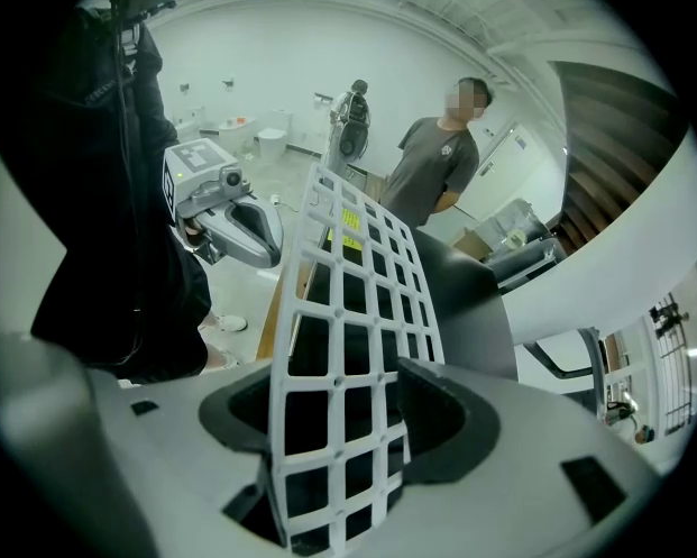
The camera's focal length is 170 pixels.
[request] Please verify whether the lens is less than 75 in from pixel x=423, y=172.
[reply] yep
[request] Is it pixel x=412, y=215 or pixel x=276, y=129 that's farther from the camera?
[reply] pixel x=276, y=129
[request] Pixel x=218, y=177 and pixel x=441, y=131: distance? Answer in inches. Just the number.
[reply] 41.0
